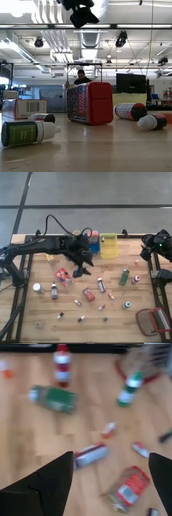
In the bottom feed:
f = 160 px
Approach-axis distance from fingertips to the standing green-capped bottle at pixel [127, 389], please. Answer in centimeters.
29.9
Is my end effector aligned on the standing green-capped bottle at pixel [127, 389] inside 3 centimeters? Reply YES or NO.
NO.
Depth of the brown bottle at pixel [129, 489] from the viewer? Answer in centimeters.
28.0
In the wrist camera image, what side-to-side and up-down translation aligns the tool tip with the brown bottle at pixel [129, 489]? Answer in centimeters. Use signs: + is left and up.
-4.6, -13.9
